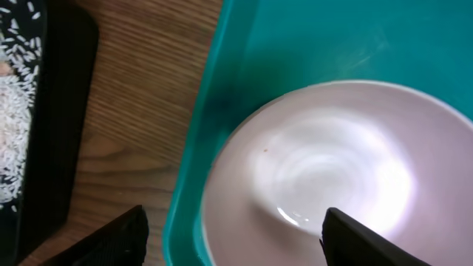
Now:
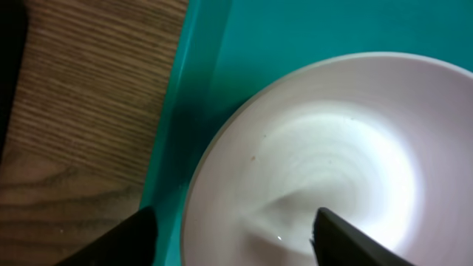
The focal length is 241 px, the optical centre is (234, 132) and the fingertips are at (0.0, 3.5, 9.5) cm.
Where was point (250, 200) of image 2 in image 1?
[260, 182]
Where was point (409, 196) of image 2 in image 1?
[402, 189]
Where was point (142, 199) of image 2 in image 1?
[178, 177]
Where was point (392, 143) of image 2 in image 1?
[389, 145]
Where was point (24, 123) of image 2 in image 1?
[96, 112]
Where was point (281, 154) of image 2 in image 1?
[289, 149]
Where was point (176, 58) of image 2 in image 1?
[207, 61]
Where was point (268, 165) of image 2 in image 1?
[277, 156]
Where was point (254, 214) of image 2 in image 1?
[261, 191]
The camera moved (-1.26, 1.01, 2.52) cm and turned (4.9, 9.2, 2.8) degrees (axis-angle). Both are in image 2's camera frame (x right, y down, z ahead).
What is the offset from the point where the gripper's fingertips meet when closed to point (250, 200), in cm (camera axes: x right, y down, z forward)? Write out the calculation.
Same point in image 1: (260, 182)
Lens distortion: small
With the camera's turn undone = (260, 182) rotated by (-4.9, -9.2, -2.8) degrees = (224, 203)
Parallax in x = 224 - 250 = -26 px
Pixels from centre = 224 - 234 = -10 px
Depth = (focal length · move right - pixels from centre · move ahead) / parallax = (241 · (-1.26) - (-10) · 2.52) / (-26) = (-303.66 - (-25.2)) / (-26) = -278.46 / (-26) = 10.7 cm
Right of the camera = (x - centre x) · depth / focal length = (250 - 234) · 10.7 / 241 = 0.7 cm
Down from the camera = (y - centre y) · depth / focal length = (200 - 132) · 10.7 / 241 = 3.0 cm
Offset = (right, down, depth) - fingertips = (0.7, 3.0, 10.7) - (0.0, 3.5, 9.5) = (0.7, -0.5, 1.2) cm
Between the fingers? maybe
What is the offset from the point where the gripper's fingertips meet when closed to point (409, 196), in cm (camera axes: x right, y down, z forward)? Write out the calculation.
Same point in image 1: (402, 189)
Lens distortion: small
With the camera's turn undone = (402, 189) rotated by (-4.9, -9.2, -2.8) degrees = (355, 198)
Parallax in x = 355 - 409 = -54 px
Pixels from centre = 355 - 234 = 121 px
Depth = (focal length · move right - pixels from centre · move ahead) / parallax = (241 · (-1.26) - 121 · 2.52) / (-54) = (-303.66 - 304.92) / (-54) = -608.58 / (-54) = 11.3 cm
Right of the camera ≈ 8.4 cm
Down from the camera ≈ 3.1 cm
Offset = (right, down, depth) - fingertips = (8.4, 3.1, 11.3) - (0.0, 3.5, 9.5) = (8.4, -0.4, 1.8) cm
Between the fingers? no
